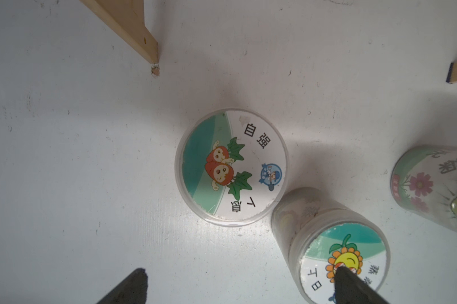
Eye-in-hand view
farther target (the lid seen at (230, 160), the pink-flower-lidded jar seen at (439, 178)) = The pink-flower-lidded jar
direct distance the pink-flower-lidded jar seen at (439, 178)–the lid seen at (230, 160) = 0.215 metres
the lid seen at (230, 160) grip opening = 0.079 metres
